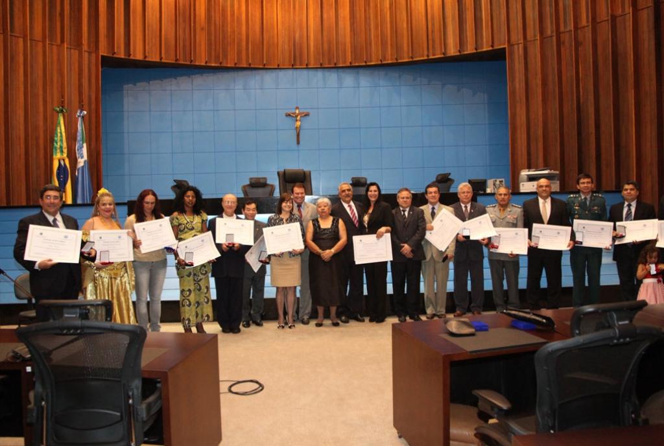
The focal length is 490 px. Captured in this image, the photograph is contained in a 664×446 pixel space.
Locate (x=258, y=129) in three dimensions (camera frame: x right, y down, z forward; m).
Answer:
(-1.51, -1.92, 9.99)

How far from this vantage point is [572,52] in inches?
320

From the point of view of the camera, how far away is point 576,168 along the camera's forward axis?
8172 millimetres

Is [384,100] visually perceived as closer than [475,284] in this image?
No

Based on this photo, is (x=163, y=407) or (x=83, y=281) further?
(x=83, y=281)

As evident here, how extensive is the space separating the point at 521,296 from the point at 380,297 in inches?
74.5

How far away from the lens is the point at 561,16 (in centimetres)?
836

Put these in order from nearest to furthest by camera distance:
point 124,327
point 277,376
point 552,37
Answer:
1. point 124,327
2. point 277,376
3. point 552,37

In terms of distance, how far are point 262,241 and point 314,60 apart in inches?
222

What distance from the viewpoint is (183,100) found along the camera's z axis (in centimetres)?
985

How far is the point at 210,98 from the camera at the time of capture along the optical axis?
9906mm

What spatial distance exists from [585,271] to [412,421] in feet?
13.8

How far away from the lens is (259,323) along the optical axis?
5.65 m

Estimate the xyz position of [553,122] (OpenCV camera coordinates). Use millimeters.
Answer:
(3847, -1741, 8469)

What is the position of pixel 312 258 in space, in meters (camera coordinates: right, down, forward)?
(-0.21, 0.40, 5.41)

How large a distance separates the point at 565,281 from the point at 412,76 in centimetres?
555

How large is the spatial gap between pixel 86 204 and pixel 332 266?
308cm

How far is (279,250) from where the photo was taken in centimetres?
513

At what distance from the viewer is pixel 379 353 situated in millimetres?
4414

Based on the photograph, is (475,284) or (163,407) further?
(475,284)

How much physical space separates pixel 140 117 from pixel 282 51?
124 inches

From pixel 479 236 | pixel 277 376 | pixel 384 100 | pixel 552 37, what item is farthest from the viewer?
pixel 384 100

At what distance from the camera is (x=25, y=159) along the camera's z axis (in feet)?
26.2
